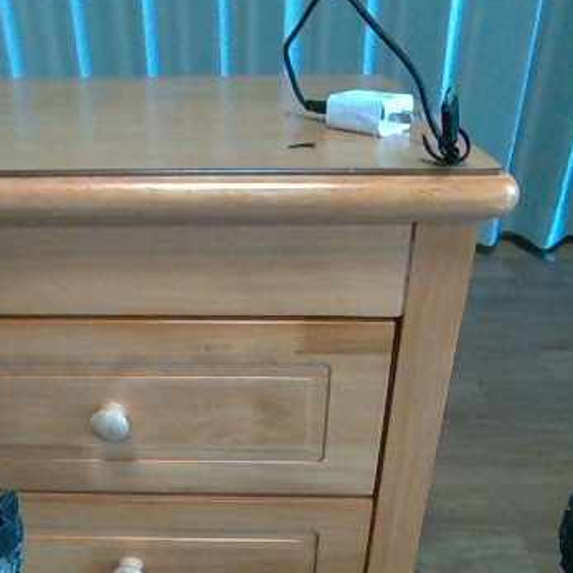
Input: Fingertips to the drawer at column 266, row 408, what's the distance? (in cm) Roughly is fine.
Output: I'd put it at 35 centimetres.
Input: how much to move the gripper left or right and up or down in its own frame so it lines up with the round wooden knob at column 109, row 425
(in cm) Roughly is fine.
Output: It's 9 centimetres to the left and 19 centimetres down in the gripper's frame.
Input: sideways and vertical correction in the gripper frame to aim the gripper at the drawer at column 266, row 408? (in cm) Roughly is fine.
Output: The alignment correction needed for the drawer at column 266, row 408 in the end effector's frame is 2 centimetres to the right and 18 centimetres down.
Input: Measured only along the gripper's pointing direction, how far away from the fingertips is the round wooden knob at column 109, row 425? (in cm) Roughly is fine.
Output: Close to 28 centimetres.
